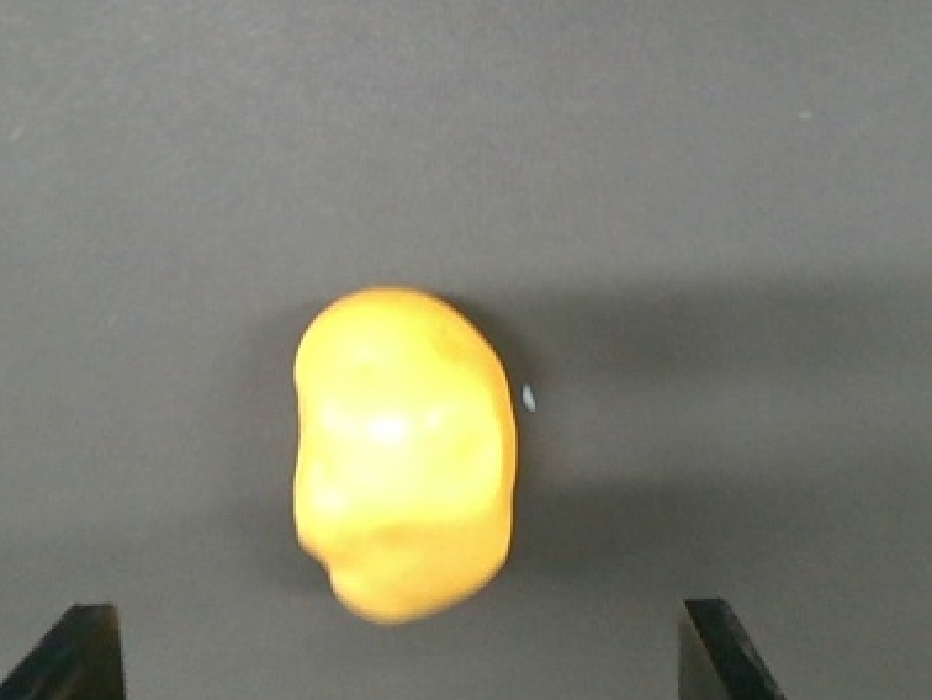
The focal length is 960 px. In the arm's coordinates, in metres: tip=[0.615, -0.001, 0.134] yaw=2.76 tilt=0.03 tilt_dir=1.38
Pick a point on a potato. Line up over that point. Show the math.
Potato: pixel (403, 486)
Going straight down, the gripper lands at: (423, 497)
Error right in the picture: about -0.005 m
Error up in the picture: about 0.004 m
Picture right, in the arm's axes = (cos(yaw), sin(yaw)) = (cos(2.76), sin(2.76)) = (-0.928, 0.372)
Picture up, in the arm's axes = (-sin(yaw), cos(yaw)) = (-0.372, -0.928)
Move = error right * picture right + error up * picture up = -0.005 * (-0.928, 0.372) + 0.004 * (-0.372, -0.928) = (0.003, -0.006) m
New position = tip + move = (0.615, -0.001) + (0.003, -0.006) = (0.618, -0.007) m
Length of the move = sqrt(0.003^2 + (-0.006)^2) = 0.007 m
Lined up already (within 0.02 m)? 0.007 < 0.02, so yes
